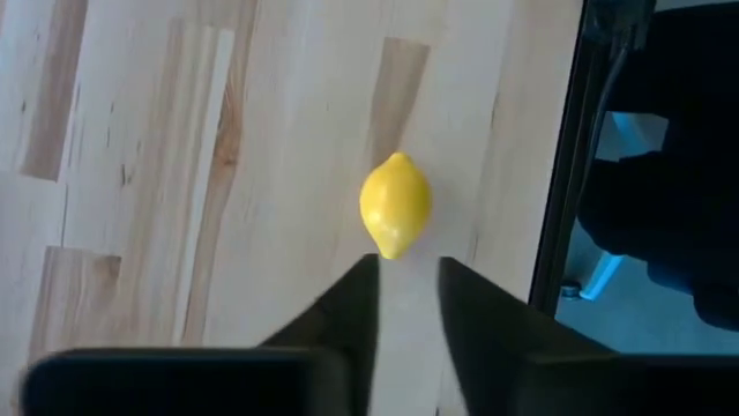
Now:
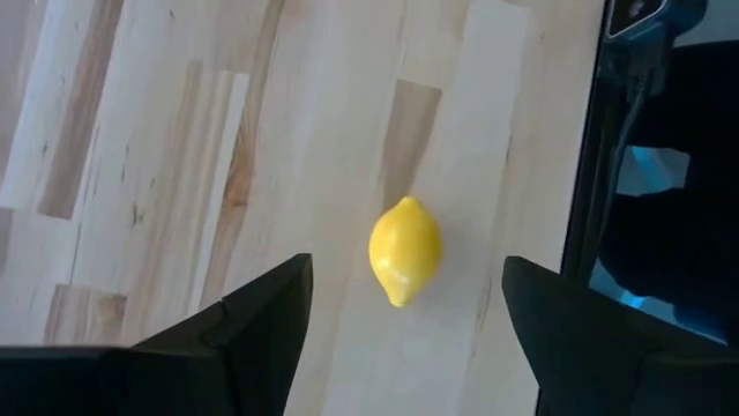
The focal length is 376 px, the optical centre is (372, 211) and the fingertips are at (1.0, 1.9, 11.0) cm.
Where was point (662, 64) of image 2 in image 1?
[644, 20]
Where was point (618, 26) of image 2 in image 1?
out of view
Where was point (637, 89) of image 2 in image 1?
[621, 45]
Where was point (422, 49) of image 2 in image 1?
[409, 5]
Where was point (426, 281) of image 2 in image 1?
[416, 234]
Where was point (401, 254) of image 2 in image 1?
[392, 209]
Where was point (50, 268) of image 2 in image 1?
[39, 230]
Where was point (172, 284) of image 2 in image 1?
[165, 244]
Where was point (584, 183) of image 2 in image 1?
[567, 141]
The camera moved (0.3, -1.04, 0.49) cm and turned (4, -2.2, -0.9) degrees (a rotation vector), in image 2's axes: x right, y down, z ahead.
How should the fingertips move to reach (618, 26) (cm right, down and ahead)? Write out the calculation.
In image 1: out of view, so can't triangulate
Depth by eye ≈ 23.8 cm
Right of the camera ≈ 15.8 cm
Down from the camera ≈ -11.9 cm
Offset = (right, down, depth) − fingertips = (15.8, -11.9, 23.8) − (1.0, 1.9, 11.0) = (14.8, -13.8, 12.8) cm
Between the fingers? no
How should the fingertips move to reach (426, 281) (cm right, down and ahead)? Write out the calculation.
In image 1: (416, 234)
Lens distortion: small
Without the rotation = (416, 234) rotated by (-4, 2.2, 0.9) degrees = (430, 262)
Parallax in y = 262 − 281 = -19 px
Pixels from centre = 262 − 211 = 51 px
Depth = (focal length × move down − pixels from centre × move ahead) ÷ parallax = (376 × (-1.04) − 51 × 0.49) ÷ (-19) = (-391.04 − 24.99) ÷ (-19) = -416.03 ÷ (-19) = 21.9 cm
Right of the camera = (x − centre x) × depth ÷ focal length = (426 − 372) × 21.9 ÷ 376 = 3.1 cm
Down from the camera = (y − centre y) × depth ÷ focal length = (281 − 211) × 21.9 ÷ 376 = 4.1 cm
Offset = (right, down, depth) − fingertips = (3.1, 4.1, 21.9) − (1.0, 1.9, 11.0) = (2.1, 2.2, 10.9) cm
Between the fingers? no
